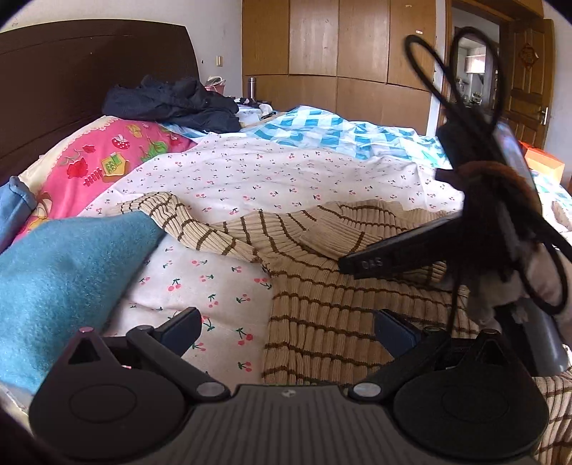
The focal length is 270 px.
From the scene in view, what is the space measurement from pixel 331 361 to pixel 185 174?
1.512ft

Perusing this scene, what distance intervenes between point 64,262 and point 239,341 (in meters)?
0.18

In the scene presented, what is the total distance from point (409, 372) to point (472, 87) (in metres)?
5.80

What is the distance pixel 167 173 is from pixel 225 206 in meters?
0.23

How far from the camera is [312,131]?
87.0cm

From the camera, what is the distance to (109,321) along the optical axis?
21.4 cm

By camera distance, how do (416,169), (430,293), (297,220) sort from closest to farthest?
(430,293) → (297,220) → (416,169)

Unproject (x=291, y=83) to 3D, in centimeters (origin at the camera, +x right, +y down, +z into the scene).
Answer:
(3.2, -143.9, 200.6)

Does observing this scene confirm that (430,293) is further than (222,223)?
No

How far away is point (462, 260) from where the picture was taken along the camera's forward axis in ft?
0.46

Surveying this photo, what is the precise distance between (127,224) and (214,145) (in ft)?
1.56

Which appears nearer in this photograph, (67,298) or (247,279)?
(67,298)

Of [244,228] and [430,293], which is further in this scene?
[244,228]

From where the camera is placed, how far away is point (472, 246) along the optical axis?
0.13m

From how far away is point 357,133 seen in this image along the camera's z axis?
892 millimetres

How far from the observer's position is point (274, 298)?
246mm

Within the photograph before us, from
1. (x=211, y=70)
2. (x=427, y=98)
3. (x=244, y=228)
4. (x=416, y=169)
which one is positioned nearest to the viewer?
(x=244, y=228)

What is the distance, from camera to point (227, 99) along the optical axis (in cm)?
90.6

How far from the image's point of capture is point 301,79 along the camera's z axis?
1970 millimetres

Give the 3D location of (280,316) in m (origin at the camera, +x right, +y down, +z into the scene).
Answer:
(-0.007, 0.058, 0.224)

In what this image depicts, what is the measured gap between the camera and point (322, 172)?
0.53 metres

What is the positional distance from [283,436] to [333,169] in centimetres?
56.4

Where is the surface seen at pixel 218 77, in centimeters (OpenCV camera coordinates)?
(-41.0, -100.9, 130.6)
